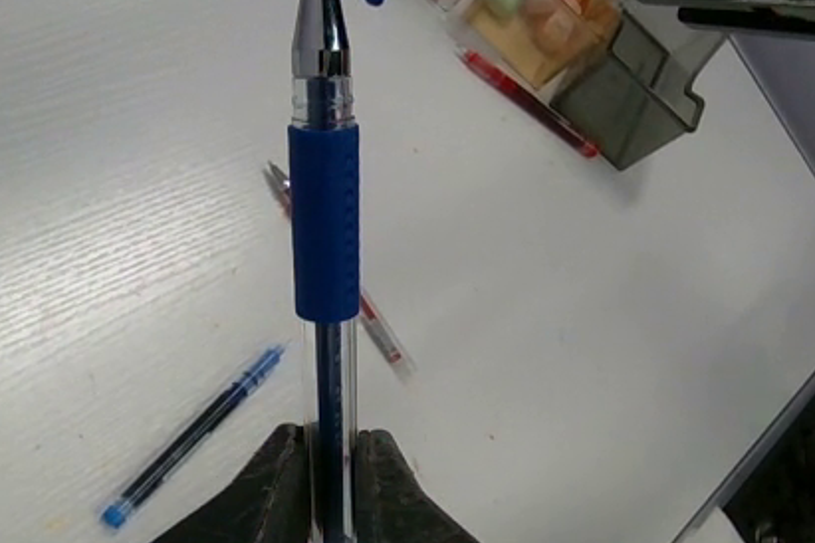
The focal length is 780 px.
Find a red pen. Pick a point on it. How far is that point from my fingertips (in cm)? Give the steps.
Where the fingertips would meet: at (333, 442), depth ≈ 14.9 cm
Red pen: at (474, 60), depth ≈ 50.8 cm
Ahead = object depth − fingertip depth = 50.8 − 14.9 = 35.9 cm
Right of the fingertips ≈ 7.8 cm
Down from the fingertips ≈ -21.2 cm
Total distance = √(ahead² + right² + down²) = √(35.9² + 7.8² + (-21.2)²) = 42.4 cm
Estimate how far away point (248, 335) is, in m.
0.38
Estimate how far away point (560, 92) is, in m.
0.52
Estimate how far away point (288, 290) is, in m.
0.40
